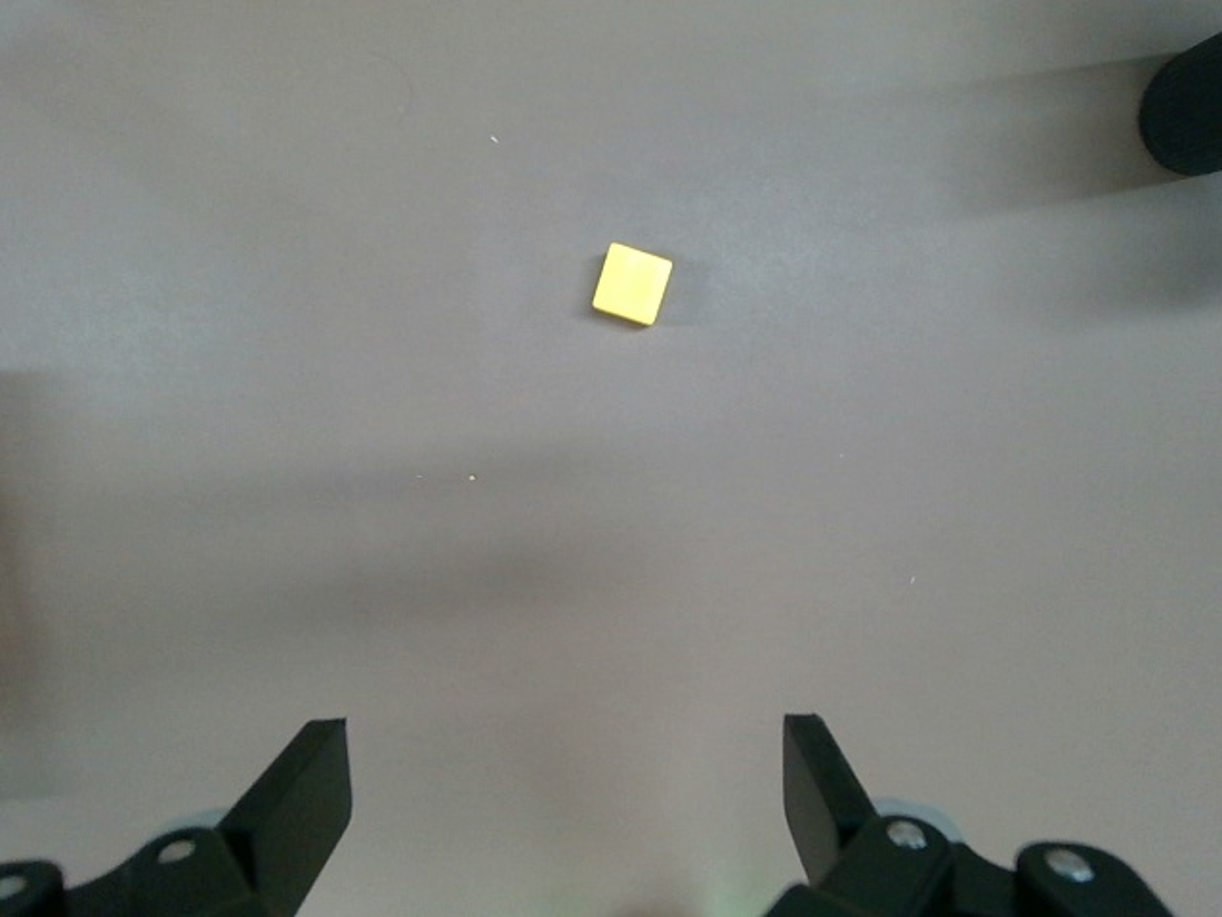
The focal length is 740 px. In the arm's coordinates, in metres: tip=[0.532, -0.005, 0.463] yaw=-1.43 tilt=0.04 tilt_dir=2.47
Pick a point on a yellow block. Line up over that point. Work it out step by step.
Yellow block: at (634, 277)
Spot straight below the gripper: (613, 452)
Offset right in the picture ≈ 0.019 m
Offset up in the picture ≈ 0.139 m
Picture right, in the arm's axes = (cos(yaw), sin(yaw)) = (cos(-1.43), sin(-1.43)) = (0.140, -0.990)
Picture up, in the arm's axes = (-sin(yaw), cos(yaw)) = (0.990, 0.140)
Move = offset right * picture right + offset up * picture up = 0.019 * (0.140, -0.990) + 0.139 * (0.990, 0.140) = (0.140, 0.001) m
Goal = tip + move = (0.532, -0.005) + (0.140, 0.001) = (0.672, -0.004) m
Length of the move = sqrt(0.140^2 + 0.001^2) = 0.140 m
Lined up before moving (within 0.02 m)? 0.140 >= 0.02, so no
